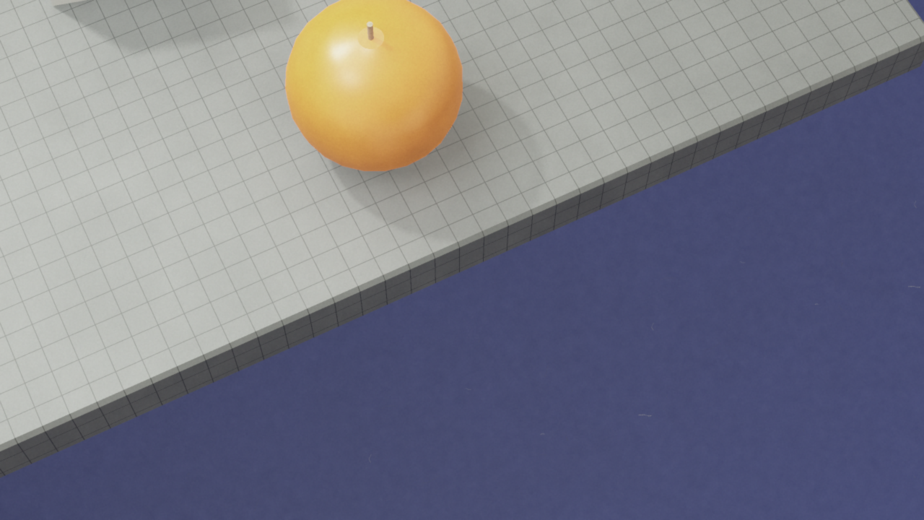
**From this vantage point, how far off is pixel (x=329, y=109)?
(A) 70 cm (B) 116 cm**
A

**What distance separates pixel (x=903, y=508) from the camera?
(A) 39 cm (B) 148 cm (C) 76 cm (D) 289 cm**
B

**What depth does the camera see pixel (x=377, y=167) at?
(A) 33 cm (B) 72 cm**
B

